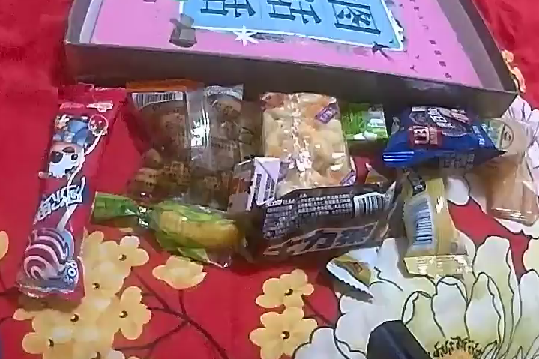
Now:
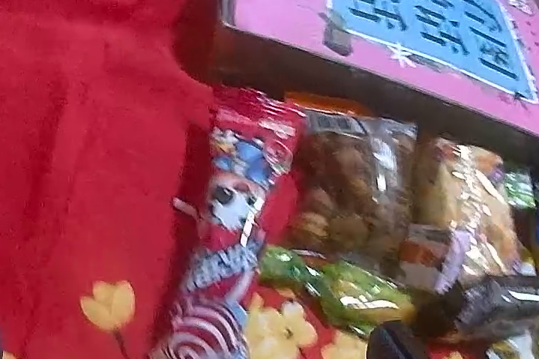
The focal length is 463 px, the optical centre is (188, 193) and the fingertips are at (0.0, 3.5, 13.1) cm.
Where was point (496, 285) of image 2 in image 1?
[305, 197]
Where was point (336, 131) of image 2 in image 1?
[160, 102]
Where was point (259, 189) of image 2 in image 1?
[81, 149]
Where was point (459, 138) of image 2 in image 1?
[293, 90]
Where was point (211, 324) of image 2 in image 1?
[48, 246]
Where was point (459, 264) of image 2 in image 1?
[266, 184]
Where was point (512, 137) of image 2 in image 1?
[363, 81]
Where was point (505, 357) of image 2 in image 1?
[351, 268]
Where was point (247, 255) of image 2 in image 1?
[70, 194]
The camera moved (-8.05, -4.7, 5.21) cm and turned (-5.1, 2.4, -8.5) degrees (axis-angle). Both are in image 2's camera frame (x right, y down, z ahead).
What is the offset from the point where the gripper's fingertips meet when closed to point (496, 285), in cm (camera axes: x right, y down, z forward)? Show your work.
Match in image 1: (305, 197)
Lens distortion: too large to triangulate
Estimated depth ≈ 15.5 cm
Right of the camera ≈ 12.5 cm
Down from the camera ≈ 3.8 cm
Offset = (right, down, depth) - fingertips = (12.5, 3.8, 15.5) - (0.0, 3.5, 13.1) = (12.5, 0.3, 2.4) cm
Would closing now pinch that exact spot? no
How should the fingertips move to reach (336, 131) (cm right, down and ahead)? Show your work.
Match in image 1: (160, 102)
Lens distortion: small
Without the rotation = (160, 102) rotated by (5.1, -2.4, 8.5) degrees = (157, 53)
Shift in x = 157 - 336 = -179 px
Pixels from centre = 157 - 188 = -31 px
Depth = (focal length * move right - pixels from centre * move ahead) / shift = (463 * (-8.05) - (-31) * 5.21) / (-179) = (-3727.15 - (-161.51)) / (-179) = -3565.64 / (-179) = 19.9 cm
Right of the camera ≈ 6.7 cm
Down from the camera ≈ -2.8 cm
Offset = (right, down, depth) - fingertips = (6.7, -2.8, 19.9) - (0.0, 3.5, 13.1) = (6.7, -6.3, 6.8) cm
Would closing now pinch that exact spot? no
